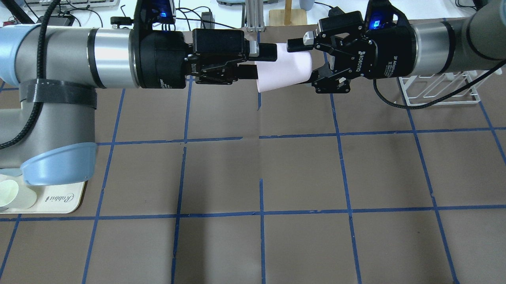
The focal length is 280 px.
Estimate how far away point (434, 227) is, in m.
0.74
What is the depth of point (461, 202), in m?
0.77
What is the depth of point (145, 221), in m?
0.80
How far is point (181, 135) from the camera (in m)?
0.90
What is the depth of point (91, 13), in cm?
128.9
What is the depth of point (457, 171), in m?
0.80
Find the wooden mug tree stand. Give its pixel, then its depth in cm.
(287, 16), 114.1 cm
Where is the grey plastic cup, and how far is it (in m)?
(27, 197), 0.797 m
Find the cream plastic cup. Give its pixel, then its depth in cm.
(9, 189), 80.4 cm
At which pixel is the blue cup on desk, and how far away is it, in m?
(305, 5), 1.181 m
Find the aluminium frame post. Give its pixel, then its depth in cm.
(254, 8), 97.4 cm
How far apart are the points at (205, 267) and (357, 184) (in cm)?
48.4
